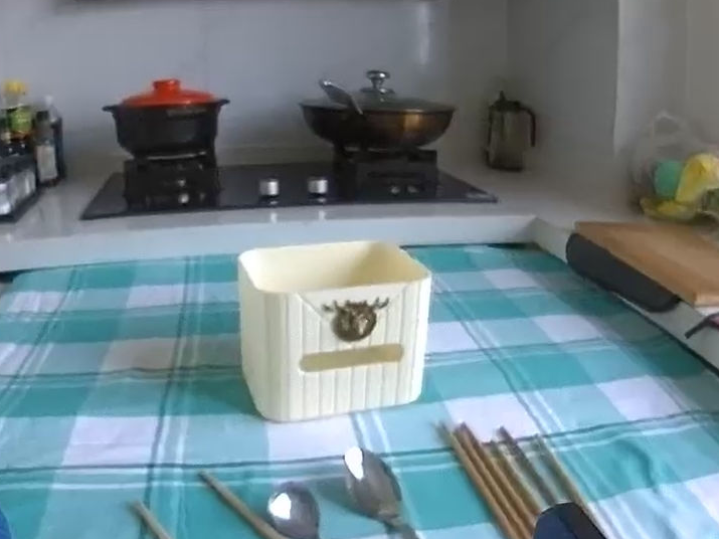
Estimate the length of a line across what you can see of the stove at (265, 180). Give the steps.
True size ≈ 70.4 cm
Endpoints: (100, 188), (446, 173)
Apparent size = √((446 - 100)² + (188 - 173)²) = 346 px
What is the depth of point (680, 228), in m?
0.871
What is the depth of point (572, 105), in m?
1.162
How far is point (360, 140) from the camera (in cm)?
112.6
